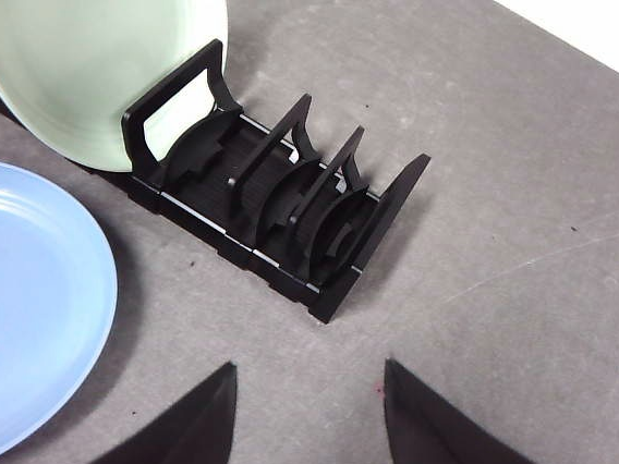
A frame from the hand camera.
Relative to the gripper, the blue plate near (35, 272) is on the left.
Ignoring sideways offset, the blue plate is ahead of the fingertips along the tool axis by 0.183m.
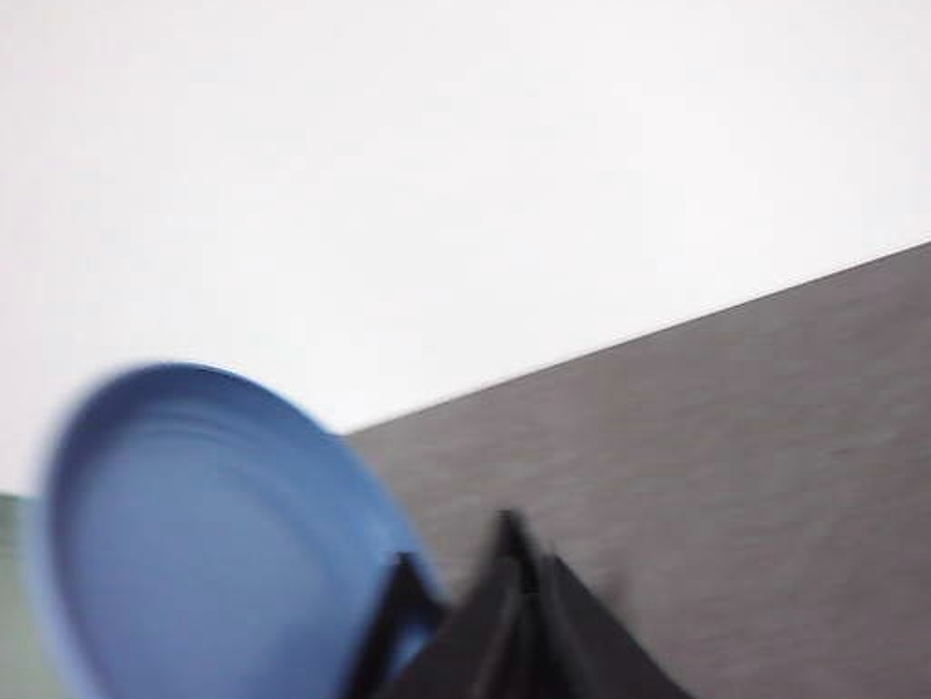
Relative to the gripper, the blue plate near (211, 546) is on the left.
Ignoring sideways offset, the blue plate is ahead of the fingertips along the tool axis by 0.186m.
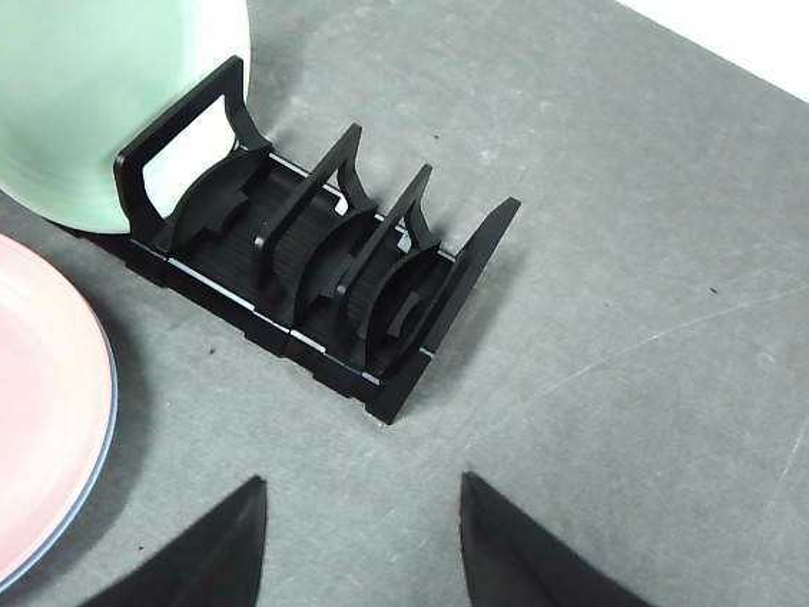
Relative to the gripper, the pink plate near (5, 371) is on the left.
Ignoring sideways offset, the pink plate is ahead of the fingertips along the tool axis by 0.183m.
